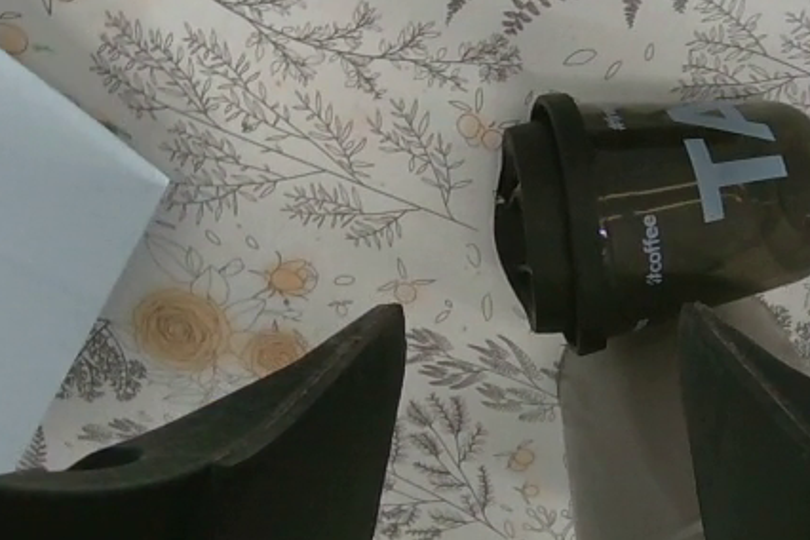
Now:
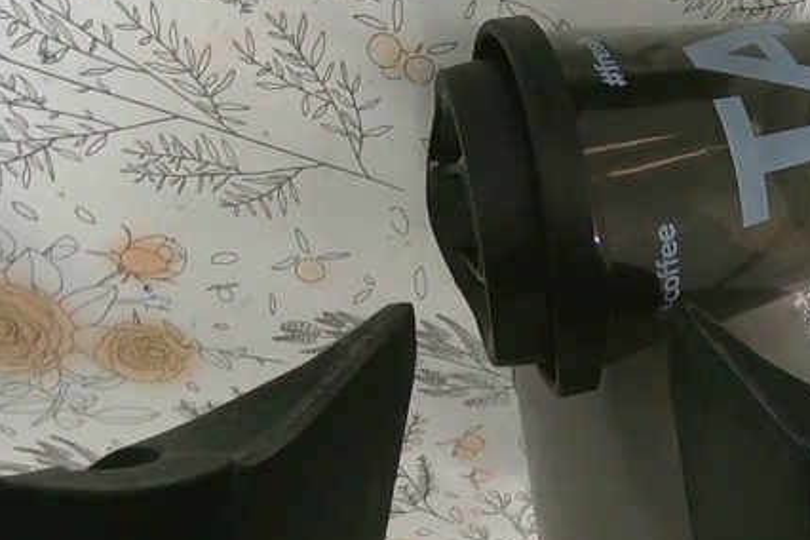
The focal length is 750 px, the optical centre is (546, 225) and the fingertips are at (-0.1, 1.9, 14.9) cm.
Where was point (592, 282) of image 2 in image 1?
[602, 267]
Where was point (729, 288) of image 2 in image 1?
[704, 275]
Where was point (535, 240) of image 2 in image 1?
[563, 241]
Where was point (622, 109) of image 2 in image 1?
[625, 150]
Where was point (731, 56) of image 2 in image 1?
[699, 115]
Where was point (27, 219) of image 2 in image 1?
[213, 244]
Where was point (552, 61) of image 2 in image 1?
[578, 118]
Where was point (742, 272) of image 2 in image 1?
[717, 267]
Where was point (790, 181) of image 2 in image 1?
[753, 208]
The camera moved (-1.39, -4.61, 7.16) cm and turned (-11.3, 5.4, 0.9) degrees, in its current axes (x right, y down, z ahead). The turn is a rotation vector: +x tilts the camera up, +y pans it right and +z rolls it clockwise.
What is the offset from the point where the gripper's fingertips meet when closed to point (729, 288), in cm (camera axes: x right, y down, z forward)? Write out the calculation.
Match in image 1: (704, 275)
Lens distortion: small
Corrected for the turn = (704, 275) rotated by (11.3, -5.4, -0.9) degrees = (632, 125)
Shift in y = 125 - 288 = -163 px
Pixels from centre = 125 - 225 = -100 px
Depth = (focal length * move down - pixels from centre * move ahead) / shift = (750 * (-4.61) - (-100) * 7.16) / (-163) = (-3457.5 - (-716)) / (-163) = -2741.5 / (-163) = 16.8 cm
Right of the camera = (x - centre x) * depth / focal length = (729 - 546) * 16.8 / 750 = 4.1 cm
Down from the camera = (y - centre y) * depth / focal length = (288 - 225) * 16.8 / 750 = 1.4 cm
Offset = (right, down, depth) - fingertips = (4.1, 1.4, 16.8) - (-0.1, 1.9, 14.9) = (4.2, -0.5, 1.9) cm
Between the fingers? no
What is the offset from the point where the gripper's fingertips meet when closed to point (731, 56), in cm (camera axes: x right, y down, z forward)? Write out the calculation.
Match in image 1: (699, 115)
Lens distortion: small
Corrected for the turn = (699, 115) rotated by (11.3, -5.4, -0.9) degrees = (629, -42)
Shift in x = 629 - 731 = -102 px
Pixels from centre = 629 - 546 = 83 px
Depth = (focal length * move right - pixels from centre * move ahead) / shift = (750 * (-1.39) - 83 * 7.16) / (-102) = (-1042.5 - 594.28) / (-102) = -1636.78 / (-102) = 16.0 cm
Right of the camera = (x - centre x) * depth / focal length = (731 - 546) * 16.0 / 750 = 3.9 cm
Down from the camera = (y - centre y) * depth / focal length = (56 - 225) * 16.0 / 750 = -3.6 cm
Offset = (right, down, depth) - fingertips = (3.9, -3.6, 16.0) - (-0.1, 1.9, 14.9) = (4.0, -5.5, 1.1) cm
Between the fingers? no
